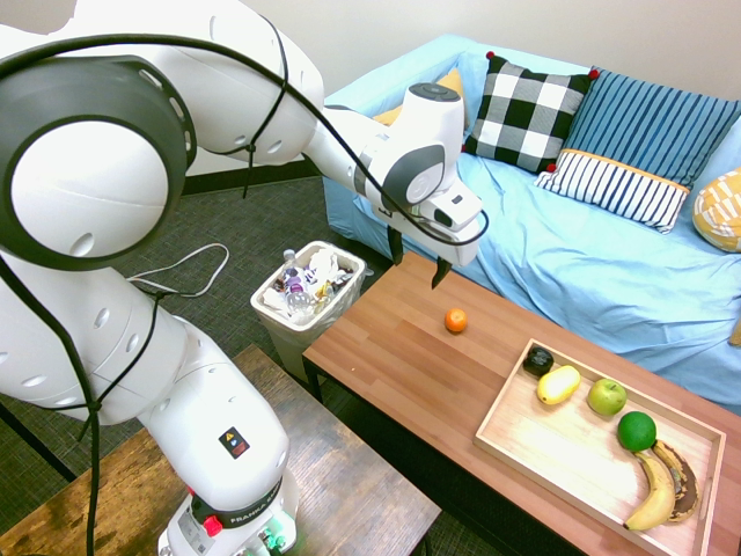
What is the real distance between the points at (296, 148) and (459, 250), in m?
0.38
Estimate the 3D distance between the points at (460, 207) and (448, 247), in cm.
7.8
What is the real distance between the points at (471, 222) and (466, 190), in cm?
5.0
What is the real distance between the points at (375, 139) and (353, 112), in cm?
7.3
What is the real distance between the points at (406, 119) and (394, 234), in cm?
27.6
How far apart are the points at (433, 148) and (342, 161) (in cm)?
11.9
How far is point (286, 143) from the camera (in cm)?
38.5
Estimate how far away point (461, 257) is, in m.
0.72
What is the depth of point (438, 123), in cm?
58.5
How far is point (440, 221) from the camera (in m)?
0.69
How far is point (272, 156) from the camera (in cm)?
40.3
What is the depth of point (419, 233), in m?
0.76
